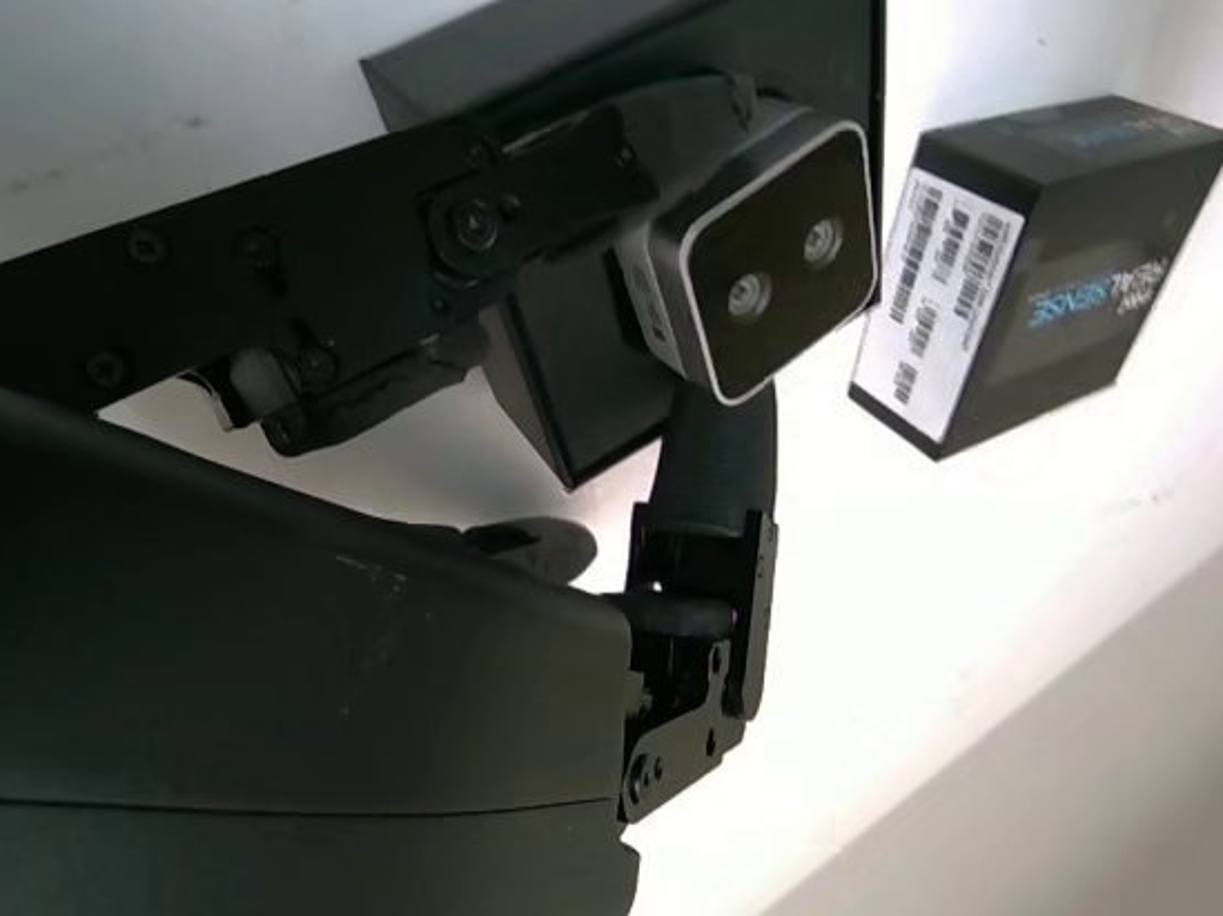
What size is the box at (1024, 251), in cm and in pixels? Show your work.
Real size ~ 11.3 cm
Endpoints: (927, 452), (1098, 99)
Size in the image = sqrt((1098 - 927)**2 + (452 - 99)**2) = 392 px
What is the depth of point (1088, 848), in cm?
68.9
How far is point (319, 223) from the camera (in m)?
0.082
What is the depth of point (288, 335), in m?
0.082
